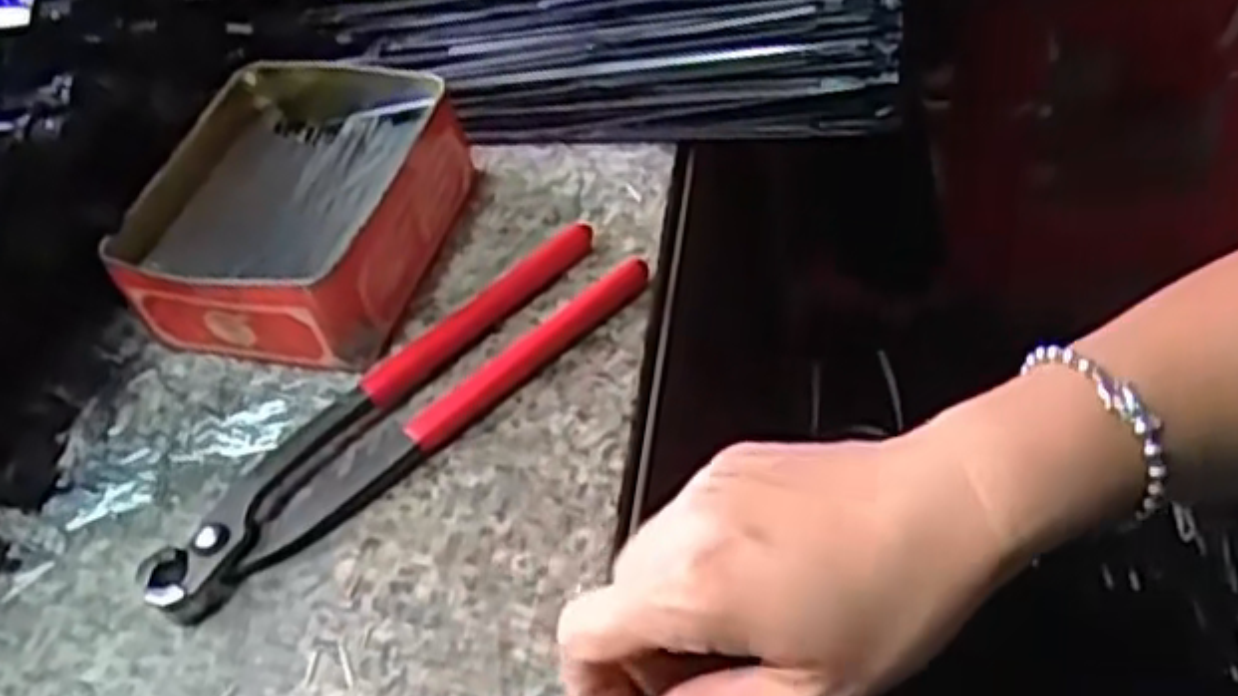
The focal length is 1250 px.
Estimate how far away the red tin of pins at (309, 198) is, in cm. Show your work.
Opposite edges: (103, 239), (448, 237)
Actual span parallel to the image plane: about 13.3 cm
Span in the image = sqrt((448 - 103)^2 + (239 - 237)^2) = 345 px
Distance from the camera = focal length * actual span / span in the image = 1250 * 13.3 / 345 = 48.2 cm
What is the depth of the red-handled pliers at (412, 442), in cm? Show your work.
Opposite edges: (159, 612), (640, 256)
Actual span parallel to the image plane: about 20.8 cm
Span in the image = sqrt((640 - 159)^2 + (612 - 256)^2) = 598 px
Distance from the camera = focal length * actual span / span in the image = 1250 * 20.8 / 598 = 43.5 cm
